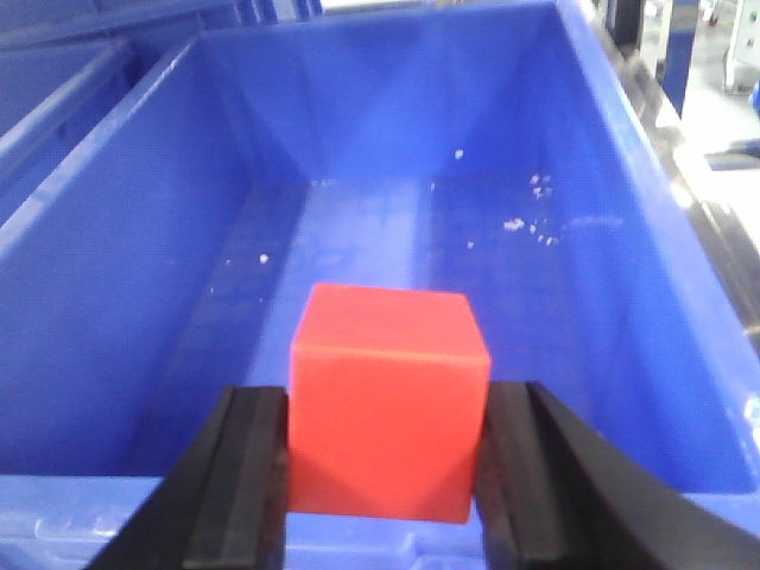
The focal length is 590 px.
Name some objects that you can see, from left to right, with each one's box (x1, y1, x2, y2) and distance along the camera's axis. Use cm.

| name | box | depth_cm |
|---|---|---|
| blue plastic bin | [0, 0, 760, 570] | 59.7 |
| blue plastic bin | [0, 42, 132, 224] | 46.5 |

